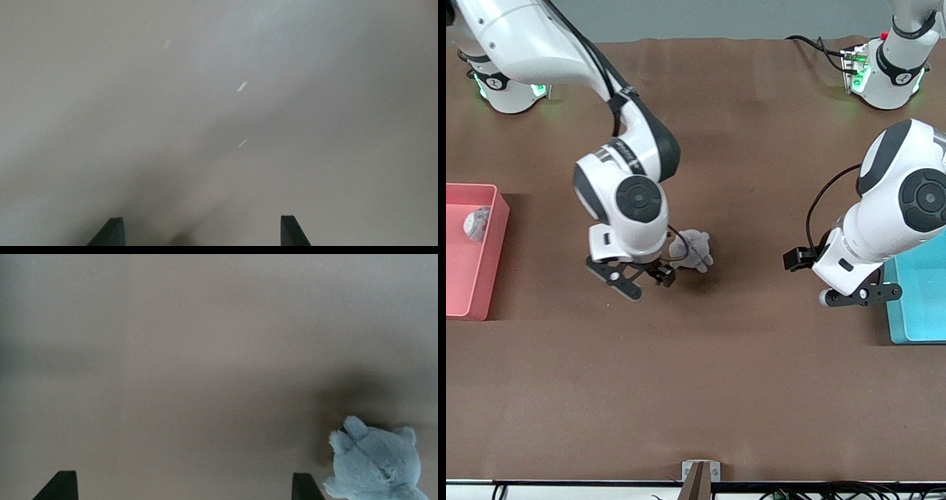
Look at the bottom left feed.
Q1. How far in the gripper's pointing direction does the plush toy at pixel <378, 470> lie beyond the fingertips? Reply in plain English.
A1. The approach depth from the fingertips to the plush toy at pixel <378, 470> is about 21.2 centimeters.

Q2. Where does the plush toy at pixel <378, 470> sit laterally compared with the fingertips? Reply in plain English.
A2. Measured left/right from the fingertips, the plush toy at pixel <378, 470> sits 19.1 centimeters to the right.

